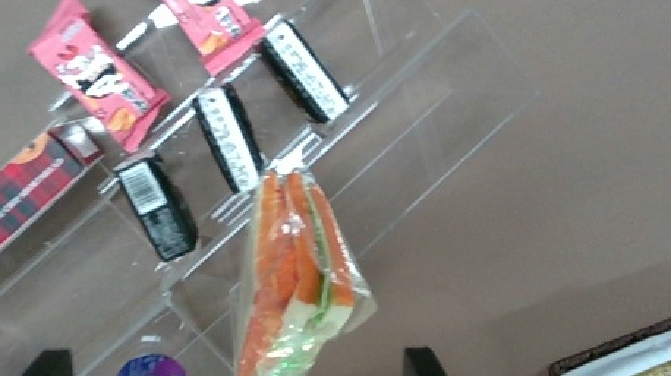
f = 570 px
Please say distance from gripper finger tip until the sandwich at pixel (298, 274).
[1] 14.1 centimeters [2] 8.3 centimeters
1
